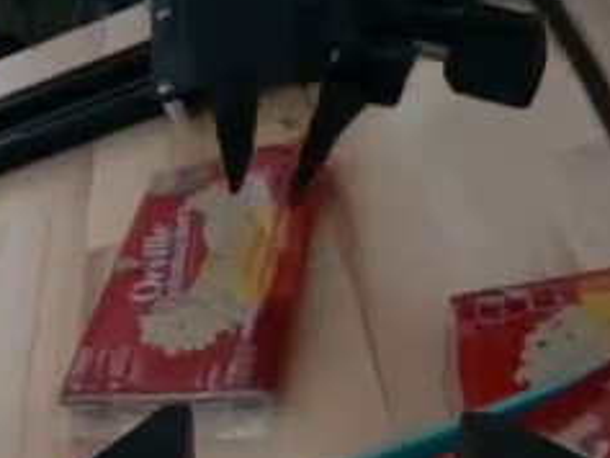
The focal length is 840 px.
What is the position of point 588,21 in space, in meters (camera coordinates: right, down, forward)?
(0.155, -0.113, 0.477)

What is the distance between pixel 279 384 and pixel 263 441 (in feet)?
0.091

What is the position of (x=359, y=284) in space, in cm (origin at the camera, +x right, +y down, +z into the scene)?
(2.4, 2.5, 37.7)

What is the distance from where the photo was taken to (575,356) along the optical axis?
30.6 cm

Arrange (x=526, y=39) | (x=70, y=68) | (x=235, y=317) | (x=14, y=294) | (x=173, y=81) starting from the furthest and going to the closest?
(x=70, y=68) → (x=173, y=81) → (x=14, y=294) → (x=235, y=317) → (x=526, y=39)

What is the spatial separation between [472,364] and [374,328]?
5.2 cm

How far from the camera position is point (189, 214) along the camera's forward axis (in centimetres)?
43.2

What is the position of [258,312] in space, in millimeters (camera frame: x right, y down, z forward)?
(-21, 37, 360)

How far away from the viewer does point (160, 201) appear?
0.450 metres

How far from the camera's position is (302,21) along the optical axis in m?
0.254

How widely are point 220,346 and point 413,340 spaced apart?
82 mm

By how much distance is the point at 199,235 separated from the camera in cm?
41.7

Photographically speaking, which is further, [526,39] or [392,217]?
[392,217]

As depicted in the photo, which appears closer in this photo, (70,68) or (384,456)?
(384,456)

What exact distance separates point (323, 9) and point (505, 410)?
0.127 meters

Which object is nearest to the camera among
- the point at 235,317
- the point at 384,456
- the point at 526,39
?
the point at 384,456

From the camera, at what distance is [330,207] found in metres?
0.425

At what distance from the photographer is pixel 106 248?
1.504 ft

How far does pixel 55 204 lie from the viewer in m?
0.510

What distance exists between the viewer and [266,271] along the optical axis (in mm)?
378

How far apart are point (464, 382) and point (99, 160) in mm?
307
